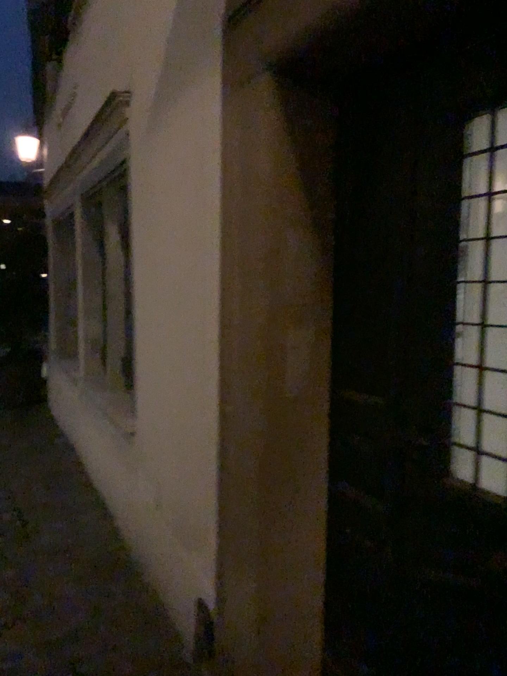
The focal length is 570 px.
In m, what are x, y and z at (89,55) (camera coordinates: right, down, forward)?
(-1.08, -1.83, 3.77)

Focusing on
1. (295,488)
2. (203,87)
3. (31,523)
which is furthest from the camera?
(31,523)

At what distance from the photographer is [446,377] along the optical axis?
4.54 ft

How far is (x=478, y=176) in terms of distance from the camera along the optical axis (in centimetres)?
132

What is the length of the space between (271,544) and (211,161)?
1.23 meters

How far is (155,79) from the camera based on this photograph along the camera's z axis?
7.86 feet

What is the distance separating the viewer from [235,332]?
1.77 m

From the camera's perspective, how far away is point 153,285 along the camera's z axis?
8.51 ft

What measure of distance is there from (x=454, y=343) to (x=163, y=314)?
134 centimetres

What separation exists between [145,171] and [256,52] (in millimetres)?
1182

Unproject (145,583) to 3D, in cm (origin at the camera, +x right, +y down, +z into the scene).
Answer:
(-49, 117, 261)

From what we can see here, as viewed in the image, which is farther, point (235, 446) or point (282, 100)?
point (235, 446)

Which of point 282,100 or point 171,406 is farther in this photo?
point 171,406

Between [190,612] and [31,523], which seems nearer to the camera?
[190,612]

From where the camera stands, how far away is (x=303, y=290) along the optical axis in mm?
1655

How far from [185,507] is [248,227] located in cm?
112

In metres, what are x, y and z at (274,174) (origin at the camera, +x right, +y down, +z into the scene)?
(0.06, -0.44, 1.58)

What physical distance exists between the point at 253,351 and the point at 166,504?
3.05 feet

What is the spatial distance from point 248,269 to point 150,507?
152cm

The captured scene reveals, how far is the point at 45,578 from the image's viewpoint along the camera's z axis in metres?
2.72

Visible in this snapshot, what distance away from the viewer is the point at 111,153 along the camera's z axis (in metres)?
3.27

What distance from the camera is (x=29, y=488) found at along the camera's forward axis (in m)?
3.97

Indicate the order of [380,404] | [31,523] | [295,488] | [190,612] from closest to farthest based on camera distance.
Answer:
[380,404], [295,488], [190,612], [31,523]
